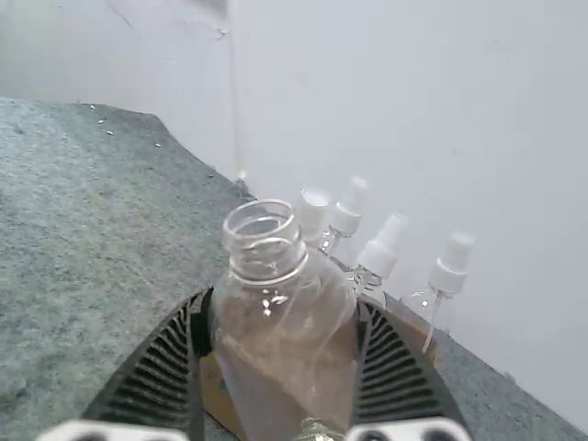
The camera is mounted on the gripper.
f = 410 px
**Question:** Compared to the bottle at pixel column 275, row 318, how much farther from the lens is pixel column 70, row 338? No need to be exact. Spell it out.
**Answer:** Seventeen centimetres.

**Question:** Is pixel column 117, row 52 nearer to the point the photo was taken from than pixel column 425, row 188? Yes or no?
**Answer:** No.

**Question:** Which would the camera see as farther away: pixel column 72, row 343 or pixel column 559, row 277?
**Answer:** Pixel column 559, row 277.

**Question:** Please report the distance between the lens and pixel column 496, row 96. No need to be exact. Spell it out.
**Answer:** Forty-seven centimetres.

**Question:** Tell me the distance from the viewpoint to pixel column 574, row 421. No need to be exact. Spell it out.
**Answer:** Forty-nine centimetres.

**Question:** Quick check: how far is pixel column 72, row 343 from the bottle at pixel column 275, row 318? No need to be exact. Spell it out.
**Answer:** Twenty-four centimetres.

